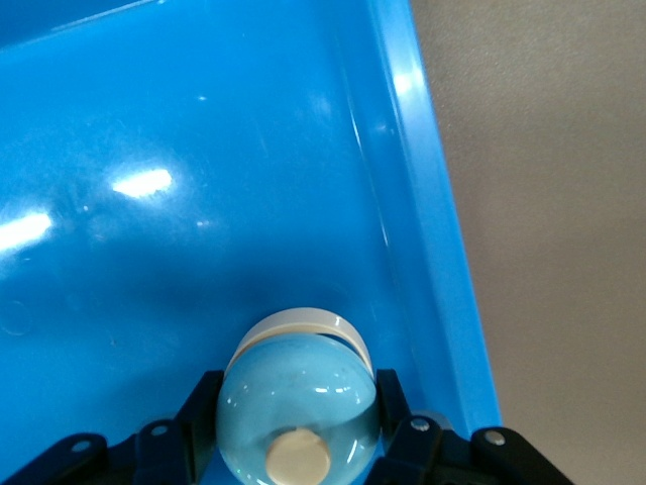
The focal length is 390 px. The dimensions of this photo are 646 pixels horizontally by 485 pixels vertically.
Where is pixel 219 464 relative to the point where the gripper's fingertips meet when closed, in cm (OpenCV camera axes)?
(-3.9, 4.4, 1.8)

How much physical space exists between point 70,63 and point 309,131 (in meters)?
0.10

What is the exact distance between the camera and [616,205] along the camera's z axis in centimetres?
16.7

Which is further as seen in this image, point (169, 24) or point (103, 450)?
point (169, 24)

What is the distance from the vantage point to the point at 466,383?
14.9 centimetres

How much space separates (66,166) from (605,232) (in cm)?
23.3

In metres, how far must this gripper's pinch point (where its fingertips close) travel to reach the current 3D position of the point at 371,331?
0.04

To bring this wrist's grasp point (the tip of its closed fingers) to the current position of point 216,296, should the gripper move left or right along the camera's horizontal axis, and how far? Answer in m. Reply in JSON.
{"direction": "left", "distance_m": 0.037}

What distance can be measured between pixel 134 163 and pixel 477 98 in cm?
14.6

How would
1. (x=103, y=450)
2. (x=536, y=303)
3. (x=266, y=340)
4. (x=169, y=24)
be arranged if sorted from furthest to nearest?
1. (x=536, y=303)
2. (x=169, y=24)
3. (x=266, y=340)
4. (x=103, y=450)

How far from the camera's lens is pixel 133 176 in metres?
0.16

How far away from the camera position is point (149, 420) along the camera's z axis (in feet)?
0.60

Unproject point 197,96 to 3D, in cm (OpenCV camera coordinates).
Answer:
(-5.2, -6.0, 15.9)

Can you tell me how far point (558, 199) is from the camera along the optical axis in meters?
0.17

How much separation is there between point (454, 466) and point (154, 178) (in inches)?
5.90

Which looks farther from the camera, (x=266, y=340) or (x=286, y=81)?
(x=286, y=81)

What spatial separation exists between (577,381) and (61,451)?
0.20 metres

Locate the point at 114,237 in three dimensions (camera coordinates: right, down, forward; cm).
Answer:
(-9.1, -0.3, 16.8)

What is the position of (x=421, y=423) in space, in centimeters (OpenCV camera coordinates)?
(2.8, 5.2, 11.2)

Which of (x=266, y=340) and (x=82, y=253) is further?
(x=82, y=253)

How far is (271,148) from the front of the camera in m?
0.16

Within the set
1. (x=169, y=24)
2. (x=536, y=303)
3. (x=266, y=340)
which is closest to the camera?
(x=266, y=340)

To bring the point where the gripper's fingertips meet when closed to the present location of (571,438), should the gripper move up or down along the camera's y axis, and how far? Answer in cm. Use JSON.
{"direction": "down", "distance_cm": 3.3}

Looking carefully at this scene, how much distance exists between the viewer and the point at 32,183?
16.4 cm

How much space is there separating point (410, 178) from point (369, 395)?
2.93 inches

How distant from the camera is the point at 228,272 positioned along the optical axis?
170 millimetres

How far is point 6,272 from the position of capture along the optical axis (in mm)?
171
